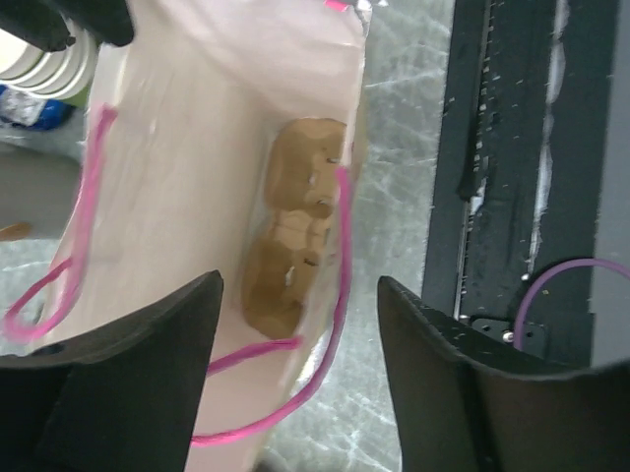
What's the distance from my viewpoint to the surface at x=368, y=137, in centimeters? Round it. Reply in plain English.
Seen from the camera, the surface at x=368, y=137 lies at a depth of 41 centimeters.
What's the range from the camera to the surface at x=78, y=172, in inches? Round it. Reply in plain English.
Seen from the camera, the surface at x=78, y=172 lies at a depth of 18 inches.
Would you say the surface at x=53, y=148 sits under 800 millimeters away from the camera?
Yes
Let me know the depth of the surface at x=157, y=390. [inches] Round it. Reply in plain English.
From the viewpoint of this photo, the surface at x=157, y=390 is 4 inches away.
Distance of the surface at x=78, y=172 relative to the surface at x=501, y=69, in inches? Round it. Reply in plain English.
The 3D distance between the surface at x=501, y=69 and the surface at x=78, y=172 comes to 19 inches.
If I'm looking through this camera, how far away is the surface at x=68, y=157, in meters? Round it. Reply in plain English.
The estimated depth of the surface at x=68, y=157 from the camera is 0.47 meters.
